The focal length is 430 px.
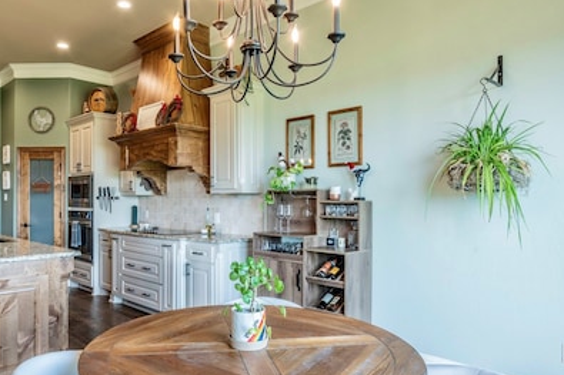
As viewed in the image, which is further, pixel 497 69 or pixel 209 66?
pixel 209 66

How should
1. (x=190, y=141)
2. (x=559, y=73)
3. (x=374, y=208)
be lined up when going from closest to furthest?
(x=559, y=73)
(x=374, y=208)
(x=190, y=141)

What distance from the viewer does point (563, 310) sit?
2.81 meters

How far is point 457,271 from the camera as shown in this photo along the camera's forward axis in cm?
321

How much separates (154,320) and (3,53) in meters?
5.27

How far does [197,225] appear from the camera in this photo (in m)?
5.19

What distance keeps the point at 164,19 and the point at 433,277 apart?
3.68 m

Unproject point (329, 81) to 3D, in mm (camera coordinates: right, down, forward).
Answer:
(391, -920, 3902)

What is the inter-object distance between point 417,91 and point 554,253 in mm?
1413

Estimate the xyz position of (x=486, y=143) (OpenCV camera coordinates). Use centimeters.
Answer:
(123, -26, 284)

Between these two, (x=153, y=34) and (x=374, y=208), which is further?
(x=153, y=34)

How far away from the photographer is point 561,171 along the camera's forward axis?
2.85m

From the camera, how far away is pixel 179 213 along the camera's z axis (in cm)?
544

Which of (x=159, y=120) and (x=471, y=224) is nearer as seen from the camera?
(x=471, y=224)

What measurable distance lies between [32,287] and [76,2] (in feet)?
9.46

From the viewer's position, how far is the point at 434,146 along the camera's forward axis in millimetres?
3317

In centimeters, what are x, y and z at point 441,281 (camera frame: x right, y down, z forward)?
(114, 69, 327)

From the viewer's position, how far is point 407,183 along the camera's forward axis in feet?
11.3

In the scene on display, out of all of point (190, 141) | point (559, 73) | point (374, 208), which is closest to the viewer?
point (559, 73)

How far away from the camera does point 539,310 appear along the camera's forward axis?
2.89 m

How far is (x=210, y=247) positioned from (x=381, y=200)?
5.53 feet

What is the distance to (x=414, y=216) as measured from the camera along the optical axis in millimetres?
3385

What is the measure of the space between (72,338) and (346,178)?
2.85 meters
